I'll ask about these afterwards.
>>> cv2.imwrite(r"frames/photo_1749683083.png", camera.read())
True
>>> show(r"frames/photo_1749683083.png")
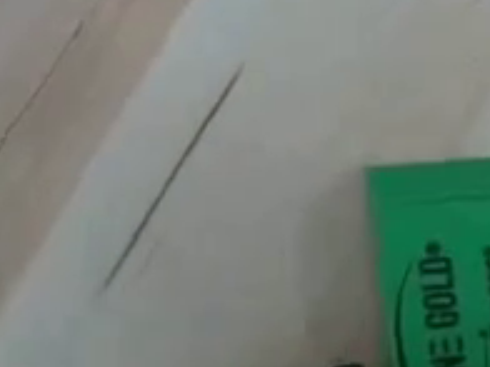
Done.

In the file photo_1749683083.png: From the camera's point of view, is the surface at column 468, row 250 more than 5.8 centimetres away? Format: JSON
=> {"value": true}
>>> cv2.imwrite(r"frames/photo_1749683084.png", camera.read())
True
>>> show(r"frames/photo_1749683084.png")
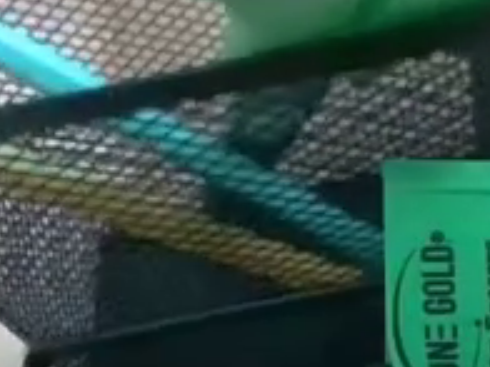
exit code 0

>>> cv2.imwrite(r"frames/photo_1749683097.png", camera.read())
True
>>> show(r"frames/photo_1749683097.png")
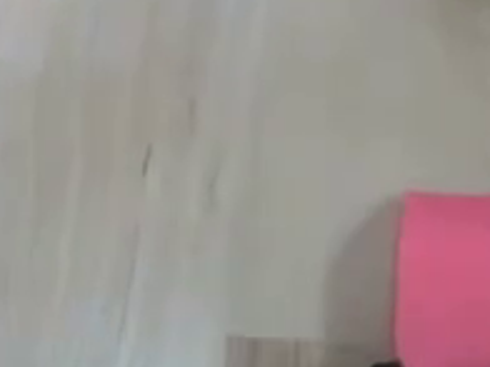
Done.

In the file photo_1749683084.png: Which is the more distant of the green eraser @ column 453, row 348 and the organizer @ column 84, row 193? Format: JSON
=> {"value": "organizer"}
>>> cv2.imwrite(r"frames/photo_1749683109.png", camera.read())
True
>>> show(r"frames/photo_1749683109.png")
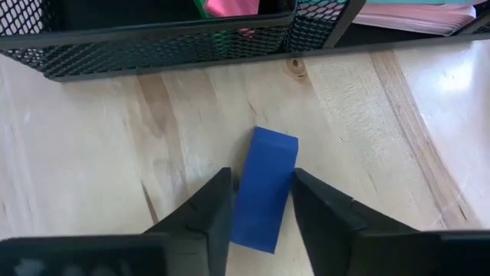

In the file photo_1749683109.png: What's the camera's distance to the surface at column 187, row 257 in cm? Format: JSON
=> {"value_cm": 4.2}
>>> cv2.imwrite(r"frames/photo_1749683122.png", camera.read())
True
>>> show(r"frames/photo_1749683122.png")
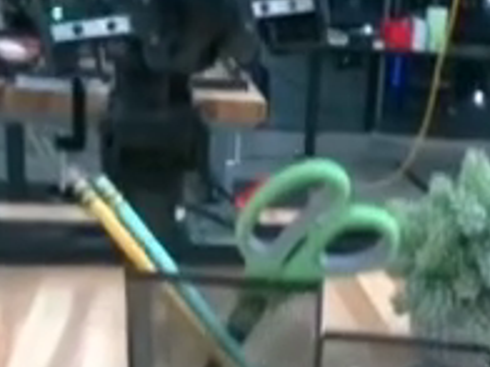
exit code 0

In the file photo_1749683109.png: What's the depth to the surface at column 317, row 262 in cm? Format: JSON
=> {"value_cm": 8.2}
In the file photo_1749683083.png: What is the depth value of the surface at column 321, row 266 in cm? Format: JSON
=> {"value_cm": 11.1}
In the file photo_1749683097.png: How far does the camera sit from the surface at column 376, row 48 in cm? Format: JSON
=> {"value_cm": 12.1}
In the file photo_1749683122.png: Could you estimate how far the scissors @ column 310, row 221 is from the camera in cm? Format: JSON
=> {"value_cm": 41.2}
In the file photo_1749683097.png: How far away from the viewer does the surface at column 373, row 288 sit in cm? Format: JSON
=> {"value_cm": 11.1}
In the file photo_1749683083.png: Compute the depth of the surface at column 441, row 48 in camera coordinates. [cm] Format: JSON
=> {"value_cm": 11.9}
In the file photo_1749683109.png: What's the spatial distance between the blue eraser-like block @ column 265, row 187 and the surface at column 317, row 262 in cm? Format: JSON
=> {"value_cm": 3.2}
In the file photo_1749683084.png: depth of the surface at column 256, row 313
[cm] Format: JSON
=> {"value_cm": 16.7}
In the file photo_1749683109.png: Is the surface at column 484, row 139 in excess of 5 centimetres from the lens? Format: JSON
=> {"value": true}
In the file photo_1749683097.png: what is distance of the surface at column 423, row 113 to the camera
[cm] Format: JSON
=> {"value_cm": 11.8}
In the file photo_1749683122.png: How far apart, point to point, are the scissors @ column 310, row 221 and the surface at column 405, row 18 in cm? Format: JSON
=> {"value_cm": 392.9}
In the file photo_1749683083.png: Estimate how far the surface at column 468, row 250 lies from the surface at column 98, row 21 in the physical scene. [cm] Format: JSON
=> {"value_cm": 6.3}
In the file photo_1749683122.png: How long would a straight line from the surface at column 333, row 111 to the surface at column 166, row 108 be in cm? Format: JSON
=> {"value_cm": 383.7}
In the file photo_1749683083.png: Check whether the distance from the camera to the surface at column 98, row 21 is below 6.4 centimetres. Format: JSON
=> {"value": false}
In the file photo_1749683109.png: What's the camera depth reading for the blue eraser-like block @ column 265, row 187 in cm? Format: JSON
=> {"value_cm": 10.0}
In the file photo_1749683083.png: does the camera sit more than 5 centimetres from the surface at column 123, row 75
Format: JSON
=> {"value": true}
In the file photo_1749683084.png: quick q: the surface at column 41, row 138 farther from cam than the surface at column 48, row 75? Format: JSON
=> {"value": false}
